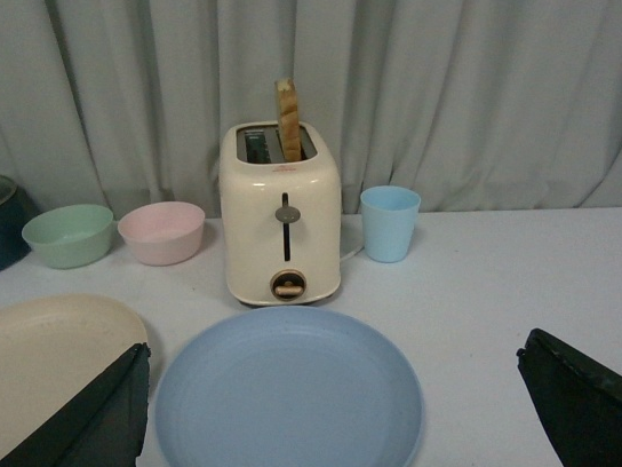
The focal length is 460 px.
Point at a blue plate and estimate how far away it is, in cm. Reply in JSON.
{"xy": [290, 406], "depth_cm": 39.6}
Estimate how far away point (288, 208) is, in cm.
44.7
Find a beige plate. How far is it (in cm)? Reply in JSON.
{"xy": [2, 372], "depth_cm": 44.2}
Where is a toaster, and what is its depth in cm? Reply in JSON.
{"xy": [280, 204], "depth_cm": 45.6}
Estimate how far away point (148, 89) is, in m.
0.599
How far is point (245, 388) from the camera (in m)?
0.416
